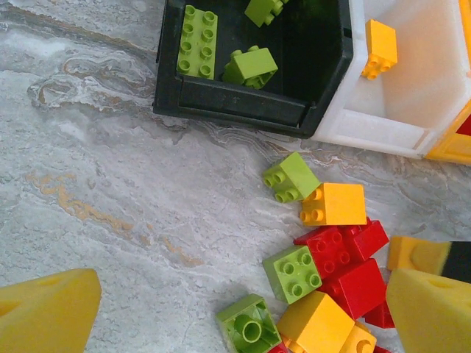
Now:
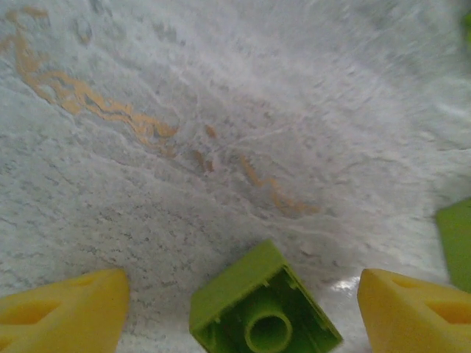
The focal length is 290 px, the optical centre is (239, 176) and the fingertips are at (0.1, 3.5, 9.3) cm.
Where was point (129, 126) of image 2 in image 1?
[109, 225]
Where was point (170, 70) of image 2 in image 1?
[131, 199]
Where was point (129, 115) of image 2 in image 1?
[110, 219]
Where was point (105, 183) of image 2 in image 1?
[95, 253]
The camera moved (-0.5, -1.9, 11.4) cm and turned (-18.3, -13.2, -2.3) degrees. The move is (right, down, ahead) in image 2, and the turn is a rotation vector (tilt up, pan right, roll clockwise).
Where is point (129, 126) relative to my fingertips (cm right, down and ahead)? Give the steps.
Same point in image 1: (109, 225)
Lens distortion: small
Without the rotation = (109, 225) rotated by (18.3, 13.2, 2.3) degrees = (183, 127)
Parallax in x = 183 - 129 = 54 px
Pixels from centre = 183 - 239 = -56 px
Depth = (focal length * move right - pixels from centre * move ahead) / parallax = (290 * (-0.5) - (-56) * 11.4) / 54 = (-145 - (-638.4)) / 54 = 493.4 / 54 = 9.1 cm
Right of the camera = (x - centre x) * depth / focal length = (129 - 239) * 9.1 / 290 = -3.5 cm
Down from the camera = (y - centre y) * depth / focal length = (126 - 176) * 9.1 / 290 = -1.6 cm
Offset = (right, down, depth) - fingertips = (-3.5, -1.6, 9.1) - (0.1, 3.5, 9.3) = (-3.6, -5.1, -0.2) cm
If I closed now, would that point be between the fingertips? no
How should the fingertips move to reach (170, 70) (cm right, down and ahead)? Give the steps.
Same point in image 1: (131, 199)
Lens distortion: small
Without the rotation = (131, 199) rotated by (18.3, 13.2, 2.3) degrees = (202, 103)
Parallax in y = 103 - 70 = 33 px
Pixels from centre = 103 - 176 = -73 px
Depth = (focal length * move down - pixels from centre * move ahead) / parallax = (290 * (-1.9) - (-73) * 11.4) / 33 = (-551 - (-832.2)) / 33 = 281.2 / 33 = 8.5 cm
Right of the camera = (x - centre x) * depth / focal length = (170 - 239) * 8.5 / 290 = -2.0 cm
Down from the camera = (y - centre y) * depth / focal length = (70 - 176) * 8.5 / 290 = -3.1 cm
Offset = (right, down, depth) - fingertips = (-2.0, -3.1, 8.5) - (0.1, 3.5, 9.3) = (-2.1, -6.6, -0.8) cm
If I closed now, would that point be between the fingertips? no
